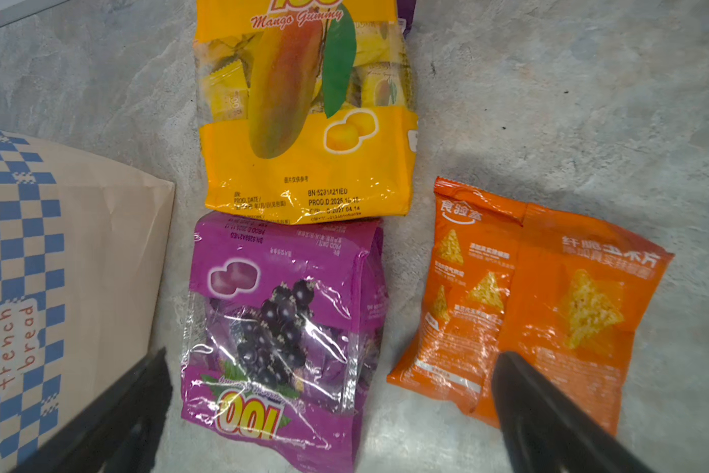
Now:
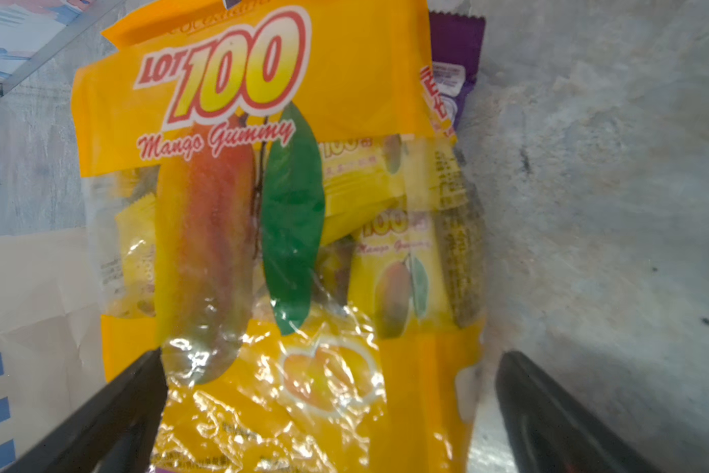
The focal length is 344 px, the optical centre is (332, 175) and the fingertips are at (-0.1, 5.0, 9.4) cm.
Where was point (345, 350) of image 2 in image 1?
[362, 114]
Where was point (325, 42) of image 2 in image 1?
out of view
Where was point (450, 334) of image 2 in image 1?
[406, 112]
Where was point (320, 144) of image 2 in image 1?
[354, 22]
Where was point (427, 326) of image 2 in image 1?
[397, 105]
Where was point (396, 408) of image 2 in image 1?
[384, 136]
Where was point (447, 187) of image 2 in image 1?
[404, 53]
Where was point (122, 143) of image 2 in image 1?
[235, 22]
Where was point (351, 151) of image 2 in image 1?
[366, 28]
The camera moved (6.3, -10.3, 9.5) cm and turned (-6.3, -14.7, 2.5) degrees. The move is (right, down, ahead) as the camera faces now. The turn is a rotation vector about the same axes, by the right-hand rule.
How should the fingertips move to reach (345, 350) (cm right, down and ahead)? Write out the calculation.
In image 1: (362, 114)
Lens distortion: small
With the camera's turn undone = (362, 114) rotated by (6.3, 14.7, -2.5) degrees = (453, 66)
Parallax in y = 66 - 350 = -284 px
Pixels from centre = 66 - 175 = -109 px
Depth = (focal length * move down - pixels from centre * move ahead) / parallax = (344 * (-10.3) - (-109) * 9.5) / (-284) = (-3543.2 - (-1035.5)) / (-284) = -2507.7 / (-284) = 8.8 cm
Right of the camera: about 0.3 cm
Down from the camera: about 4.2 cm
Offset = (right, down, depth) - fingertips = (0.3, 4.2, 8.8) - (-0.1, 5.0, 9.4) = (0.4, -0.8, -0.6) cm
Is that point where the fingertips would close? maybe
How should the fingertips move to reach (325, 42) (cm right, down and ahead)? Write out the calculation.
In image 1: out of view, so can't triangulate
Depth by eye: about 9.4 cm
Right of the camera: about -0.2 cm
Down from the camera: about -3.4 cm
Offset = (right, down, depth) - fingertips = (-0.2, -3.4, 9.4) - (-0.1, 5.0, 9.4) = (-0.1, -8.4, 0.0) cm
Is that point where the fingertips would close? no
